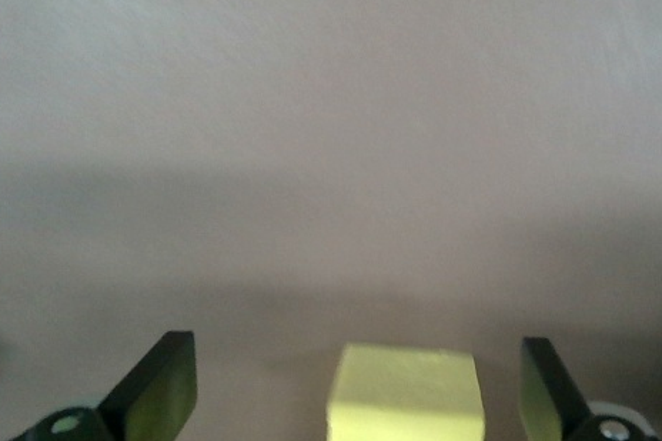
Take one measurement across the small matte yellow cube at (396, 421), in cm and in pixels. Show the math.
Real span ≈ 6.0 cm
Opposite edges: (327, 417), (484, 428)
Span in pixels = √((484 − 327)² + (428 − 417)²) = 157 px
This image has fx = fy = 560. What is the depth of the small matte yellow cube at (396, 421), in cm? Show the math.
Distance from the camera = focal length × real span / span in pixels = 560 × 6.0 / 157 = 21.4 cm
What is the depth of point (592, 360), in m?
0.264
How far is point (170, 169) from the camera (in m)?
0.268
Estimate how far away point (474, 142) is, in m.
0.259
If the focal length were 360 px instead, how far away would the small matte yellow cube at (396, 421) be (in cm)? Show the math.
Distance from the camera = focal length × real span / span in pixels = 360 × 6.0 / 157 = 13.8 cm
